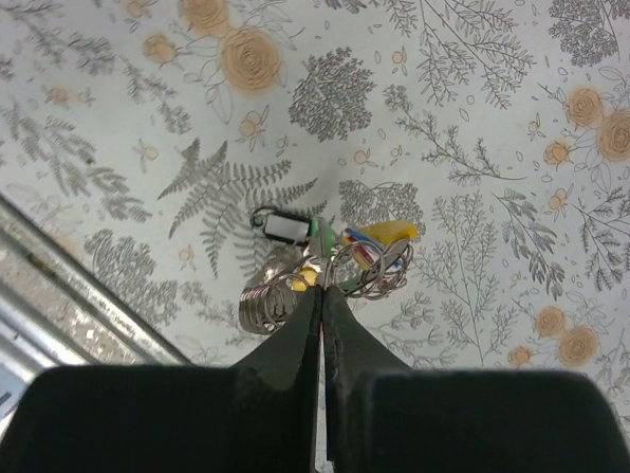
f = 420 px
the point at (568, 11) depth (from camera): 0.292 meters
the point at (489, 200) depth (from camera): 0.317 meters
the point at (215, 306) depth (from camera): 0.310 meters
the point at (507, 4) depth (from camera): 0.286 meters
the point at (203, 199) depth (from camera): 0.291 meters
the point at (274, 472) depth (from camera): 0.047 meters
